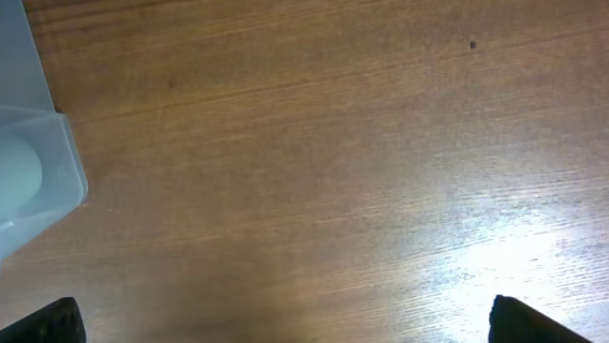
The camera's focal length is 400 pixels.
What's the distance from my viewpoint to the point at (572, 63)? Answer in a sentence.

Seen from the camera, the point at (572, 63) lies at a depth of 30.4 cm.

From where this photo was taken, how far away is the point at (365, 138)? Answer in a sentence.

Judging by eye, the point at (365, 138) is 30.8 cm from the camera.

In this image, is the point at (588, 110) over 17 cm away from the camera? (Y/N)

Y

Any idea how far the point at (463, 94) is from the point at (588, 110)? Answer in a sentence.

Between the point at (463, 94) and the point at (588, 110), the distance is 9.3 cm.

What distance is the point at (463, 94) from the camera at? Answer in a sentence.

The point at (463, 94) sits 30.5 cm from the camera.

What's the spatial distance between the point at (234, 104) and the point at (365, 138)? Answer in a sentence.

The distance separating the point at (234, 104) and the point at (365, 138) is roughly 10.2 cm.

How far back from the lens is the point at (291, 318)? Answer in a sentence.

The point at (291, 318) lies at roughly 33.2 cm from the camera.

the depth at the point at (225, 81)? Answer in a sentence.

The camera's distance to the point at (225, 81) comes out to 29.8 cm.

